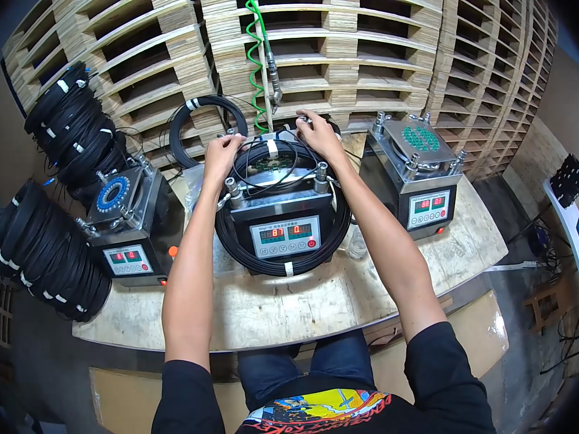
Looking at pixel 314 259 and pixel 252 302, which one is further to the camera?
pixel 252 302

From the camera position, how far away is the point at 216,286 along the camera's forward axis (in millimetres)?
573

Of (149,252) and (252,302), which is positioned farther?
(252,302)

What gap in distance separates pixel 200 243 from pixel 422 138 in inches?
22.15

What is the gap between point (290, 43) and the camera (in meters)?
0.880

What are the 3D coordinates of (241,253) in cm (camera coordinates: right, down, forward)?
(-10.2, 7.7, 45.9)

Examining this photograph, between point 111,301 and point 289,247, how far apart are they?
0.636 metres

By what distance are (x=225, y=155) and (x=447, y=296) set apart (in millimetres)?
1499

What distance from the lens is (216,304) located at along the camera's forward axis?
54.9cm

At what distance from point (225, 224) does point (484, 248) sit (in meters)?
0.840

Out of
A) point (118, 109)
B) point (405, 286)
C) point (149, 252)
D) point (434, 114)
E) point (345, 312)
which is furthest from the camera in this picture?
point (434, 114)

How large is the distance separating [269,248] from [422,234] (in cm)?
47.1

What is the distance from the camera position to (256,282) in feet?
1.903

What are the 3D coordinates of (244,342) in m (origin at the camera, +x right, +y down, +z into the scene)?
(-0.109, 0.318, 0.490)

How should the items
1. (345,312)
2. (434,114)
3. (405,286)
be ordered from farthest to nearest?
(434,114) → (345,312) → (405,286)

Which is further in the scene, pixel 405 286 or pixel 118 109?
pixel 118 109

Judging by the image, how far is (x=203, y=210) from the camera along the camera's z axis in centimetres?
34.6

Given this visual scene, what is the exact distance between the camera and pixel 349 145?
868 mm

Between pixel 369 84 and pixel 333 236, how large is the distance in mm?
768

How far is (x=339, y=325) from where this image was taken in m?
0.507

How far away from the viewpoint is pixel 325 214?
0.488 m

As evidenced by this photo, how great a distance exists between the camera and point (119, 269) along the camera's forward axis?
47.1 cm

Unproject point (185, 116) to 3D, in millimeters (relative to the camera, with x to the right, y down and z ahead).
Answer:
(-415, -405, 755)
